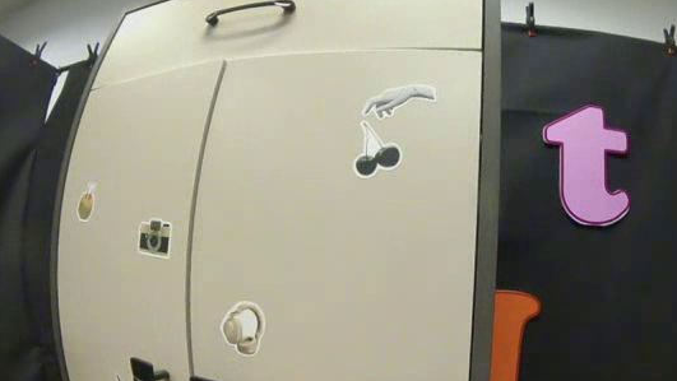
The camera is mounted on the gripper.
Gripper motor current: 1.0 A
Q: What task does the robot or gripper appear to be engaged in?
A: Approaching or operating a cabinet
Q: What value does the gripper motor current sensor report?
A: The gripper motor current sensor reports 1.0 A.
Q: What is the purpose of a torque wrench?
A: A torque wrench is used to tighten a fastener to a specified torque.
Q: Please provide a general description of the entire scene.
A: A pale cabinet with two door panels and a dark handle on its upper section fills most of the view, and several picture stickers decorate its front. Black fabric hangs on either side, held by clips along the top. To the right, a pink letter "t" and part of an orange shape are visible against the fabric.
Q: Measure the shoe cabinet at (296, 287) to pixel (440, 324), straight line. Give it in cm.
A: The direct distance between the shoe cabinet at (296, 287) and pixel (440, 324) works out to 12.2 centimetres.
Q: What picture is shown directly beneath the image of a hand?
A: A pair of dark cherries is pictured directly beneath the hand.
